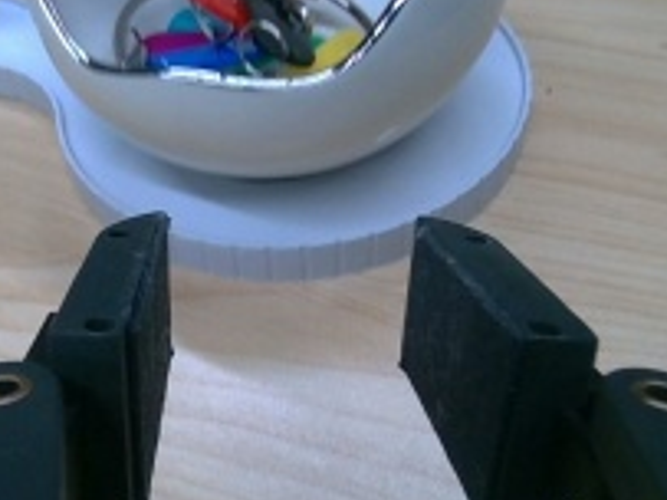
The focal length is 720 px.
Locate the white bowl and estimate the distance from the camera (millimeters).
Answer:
[277,37], 222 millimeters

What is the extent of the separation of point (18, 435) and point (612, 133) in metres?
0.237

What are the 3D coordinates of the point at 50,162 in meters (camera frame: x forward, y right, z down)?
(0.251, -0.104, -0.032)

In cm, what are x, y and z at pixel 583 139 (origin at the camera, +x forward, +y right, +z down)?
(25.4, 8.3, -3.7)

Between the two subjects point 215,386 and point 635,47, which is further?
point 635,47

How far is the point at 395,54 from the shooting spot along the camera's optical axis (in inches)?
6.68

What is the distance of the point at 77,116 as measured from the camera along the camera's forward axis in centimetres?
24.6

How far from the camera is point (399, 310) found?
0.209 metres

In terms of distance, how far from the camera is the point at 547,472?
3.23 inches

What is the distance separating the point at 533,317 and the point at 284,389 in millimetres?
121

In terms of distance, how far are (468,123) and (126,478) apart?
189mm

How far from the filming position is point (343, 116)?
176 mm

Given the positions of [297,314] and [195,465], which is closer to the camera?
[195,465]

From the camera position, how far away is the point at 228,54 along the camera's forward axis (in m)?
0.219

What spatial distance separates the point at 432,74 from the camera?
182 millimetres

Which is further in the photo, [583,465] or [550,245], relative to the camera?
[550,245]

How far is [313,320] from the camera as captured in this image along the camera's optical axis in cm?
20.7

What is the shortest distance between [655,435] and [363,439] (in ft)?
0.401
